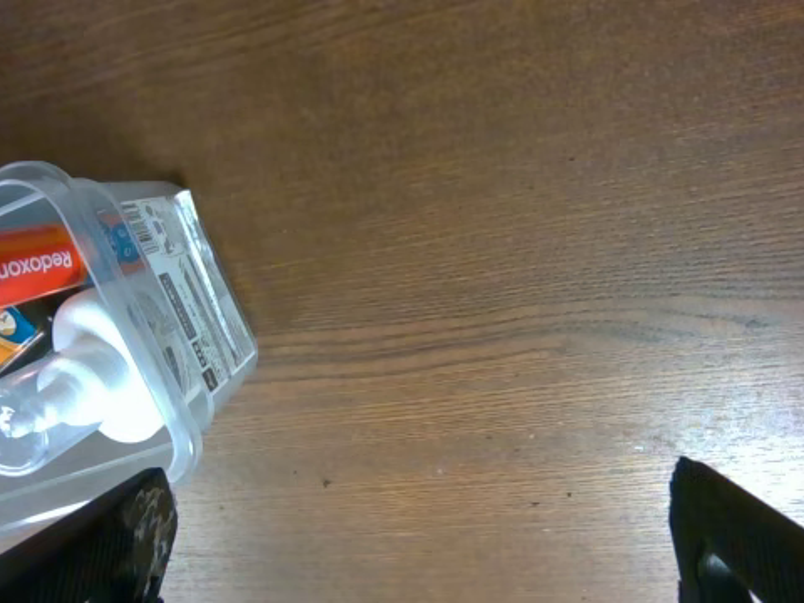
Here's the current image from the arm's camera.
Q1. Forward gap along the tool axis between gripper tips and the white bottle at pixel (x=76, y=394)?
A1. 8.0 cm

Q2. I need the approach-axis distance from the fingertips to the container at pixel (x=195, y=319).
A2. 14.9 cm

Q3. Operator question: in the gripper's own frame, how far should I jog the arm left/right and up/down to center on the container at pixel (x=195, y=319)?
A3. Left by 9.4 cm, then down by 3.9 cm

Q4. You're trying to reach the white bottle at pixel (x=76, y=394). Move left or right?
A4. Left

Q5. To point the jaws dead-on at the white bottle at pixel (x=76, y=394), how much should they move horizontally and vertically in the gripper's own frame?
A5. Left by 11.0 cm, then down by 3.4 cm

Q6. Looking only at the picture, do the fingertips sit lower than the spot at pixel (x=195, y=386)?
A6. Yes

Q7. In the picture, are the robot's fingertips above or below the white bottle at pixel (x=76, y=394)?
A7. Below

